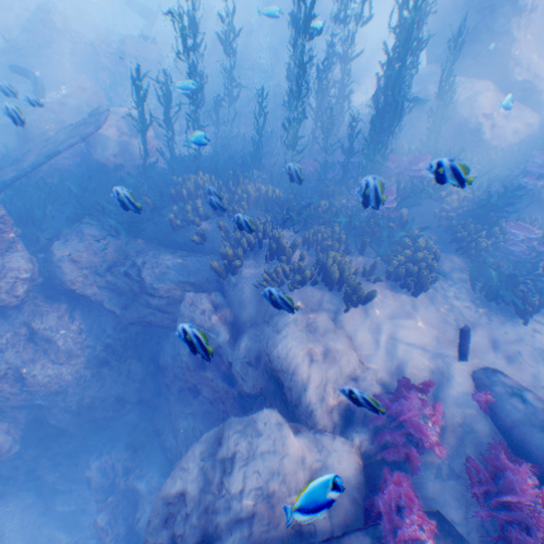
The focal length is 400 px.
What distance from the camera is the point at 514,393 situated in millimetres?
7561

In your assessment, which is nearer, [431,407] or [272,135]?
[431,407]

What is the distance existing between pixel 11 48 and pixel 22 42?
845 millimetres

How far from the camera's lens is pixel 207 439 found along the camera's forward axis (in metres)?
7.38

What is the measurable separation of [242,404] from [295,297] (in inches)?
107

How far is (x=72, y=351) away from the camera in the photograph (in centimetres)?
1118

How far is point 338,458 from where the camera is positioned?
260 inches

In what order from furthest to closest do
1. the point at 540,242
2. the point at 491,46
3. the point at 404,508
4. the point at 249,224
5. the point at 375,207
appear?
1. the point at 491,46
2. the point at 540,242
3. the point at 249,224
4. the point at 375,207
5. the point at 404,508

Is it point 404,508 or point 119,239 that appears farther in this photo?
point 119,239

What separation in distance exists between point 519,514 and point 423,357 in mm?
3002

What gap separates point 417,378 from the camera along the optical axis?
802 centimetres

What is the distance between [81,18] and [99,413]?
31.4m

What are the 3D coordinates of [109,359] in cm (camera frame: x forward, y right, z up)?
(1167, -466, -245)

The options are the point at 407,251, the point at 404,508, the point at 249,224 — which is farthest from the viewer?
the point at 407,251

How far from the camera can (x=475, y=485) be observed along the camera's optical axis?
626 cm

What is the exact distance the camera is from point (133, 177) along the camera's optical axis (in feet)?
40.0

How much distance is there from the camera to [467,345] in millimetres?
8924

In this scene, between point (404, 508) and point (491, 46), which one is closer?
point (404, 508)

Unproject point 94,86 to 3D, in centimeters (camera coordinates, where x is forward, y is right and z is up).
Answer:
(1888, -861, 900)

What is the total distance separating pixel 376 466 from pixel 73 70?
2570 cm

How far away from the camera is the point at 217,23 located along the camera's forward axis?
33247mm

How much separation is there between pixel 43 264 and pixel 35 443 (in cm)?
544

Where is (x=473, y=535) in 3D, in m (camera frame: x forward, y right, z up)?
(6.05, 2.88, -3.74)
